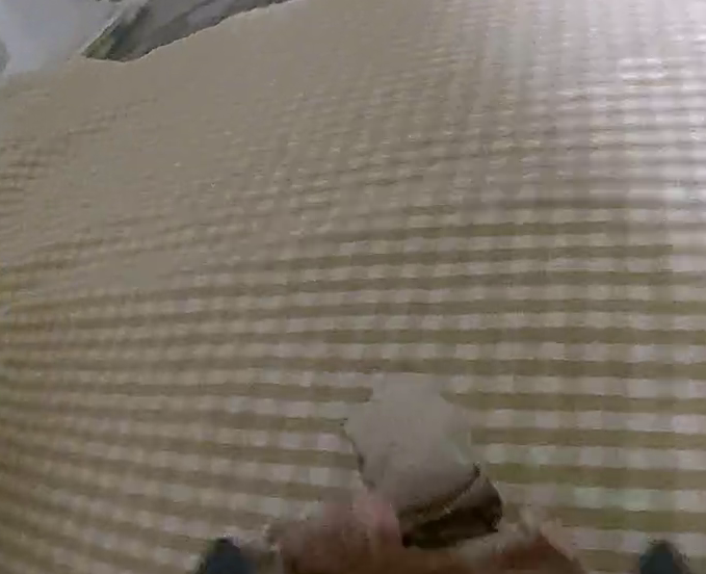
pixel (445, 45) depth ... 29.2 cm.
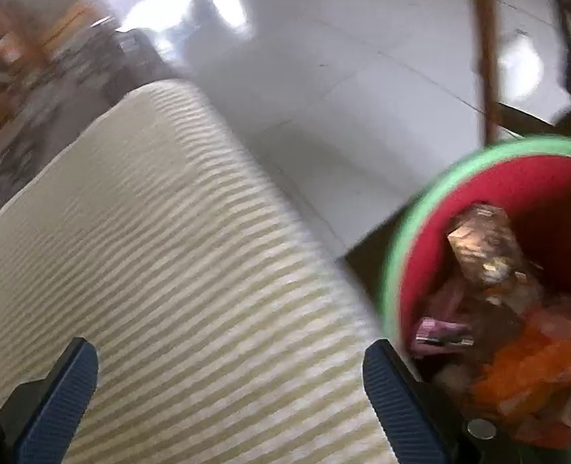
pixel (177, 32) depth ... 218.4 cm.
